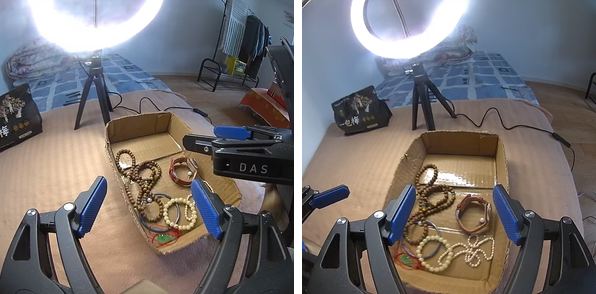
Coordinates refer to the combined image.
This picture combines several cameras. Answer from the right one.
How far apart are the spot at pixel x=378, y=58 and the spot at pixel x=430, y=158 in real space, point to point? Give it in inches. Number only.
41.8
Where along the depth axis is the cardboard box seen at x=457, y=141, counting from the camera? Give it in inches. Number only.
11.0
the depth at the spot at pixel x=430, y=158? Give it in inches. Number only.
12.1
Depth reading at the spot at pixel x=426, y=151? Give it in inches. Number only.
12.3
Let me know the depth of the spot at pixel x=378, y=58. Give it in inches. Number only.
33.4
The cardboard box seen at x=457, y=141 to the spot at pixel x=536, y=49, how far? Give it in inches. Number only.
60.2
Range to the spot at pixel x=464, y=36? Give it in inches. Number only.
27.5
